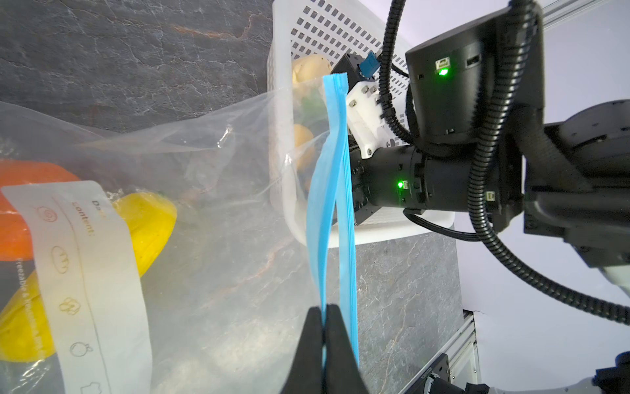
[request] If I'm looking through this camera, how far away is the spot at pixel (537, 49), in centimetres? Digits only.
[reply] 11.3
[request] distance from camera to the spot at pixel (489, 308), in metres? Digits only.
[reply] 0.647
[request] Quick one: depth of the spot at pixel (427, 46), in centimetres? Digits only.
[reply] 13.0
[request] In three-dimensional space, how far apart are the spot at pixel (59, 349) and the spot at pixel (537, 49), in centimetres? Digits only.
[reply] 27.8
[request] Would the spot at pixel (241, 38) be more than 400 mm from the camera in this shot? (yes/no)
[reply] No.
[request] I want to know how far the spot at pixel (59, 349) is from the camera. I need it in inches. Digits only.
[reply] 4.3
